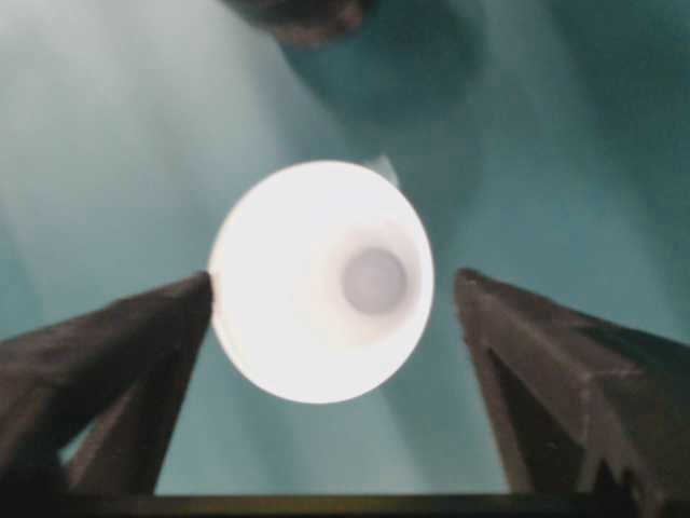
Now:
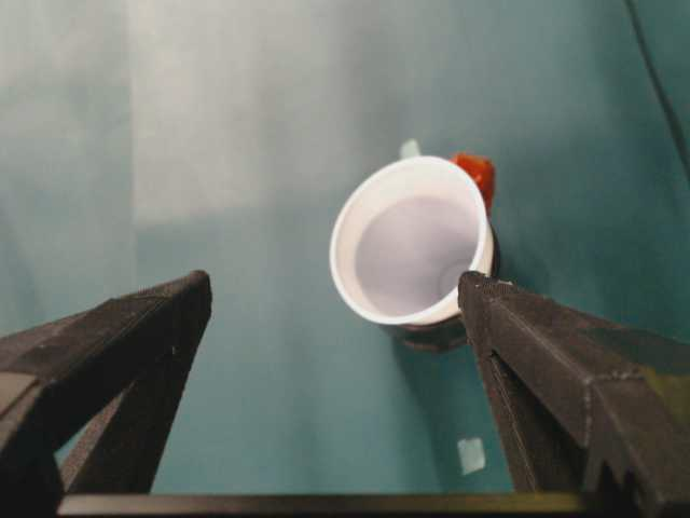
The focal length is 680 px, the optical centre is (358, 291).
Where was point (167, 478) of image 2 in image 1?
[74, 313]
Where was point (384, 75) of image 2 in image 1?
out of view
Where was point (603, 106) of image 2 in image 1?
out of view
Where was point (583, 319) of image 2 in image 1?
on the gripper
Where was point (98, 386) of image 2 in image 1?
on the gripper
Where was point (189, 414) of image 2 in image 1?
[73, 239]
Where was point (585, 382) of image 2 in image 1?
on the gripper
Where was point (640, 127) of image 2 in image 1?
out of view
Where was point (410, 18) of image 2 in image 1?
out of view
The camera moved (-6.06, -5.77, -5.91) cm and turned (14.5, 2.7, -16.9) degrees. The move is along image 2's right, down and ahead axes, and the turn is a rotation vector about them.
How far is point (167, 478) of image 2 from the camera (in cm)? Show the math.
Same point in image 1: (74, 313)
Lens distortion: small
Corrected for the turn = (74, 313) rotated by (-14.5, -2.7, 16.9) degrees = (8, 396)
Parallax in x = 8 - 167 = -159 px
Pixels from centre = 8 - 358 = -350 px
Depth = (focal length * move right - pixels from centre * move ahead) / parallax = (680 * (-6.06) - (-350) * (-5.91)) / (-159) = (-4120.8 - 2068.5) / (-159) = -6189.3 / (-159) = 38.9 cm
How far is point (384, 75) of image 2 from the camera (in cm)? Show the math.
Same point in image 1: out of view, so can't triangulate
Estimated depth ≈ 45.0 cm
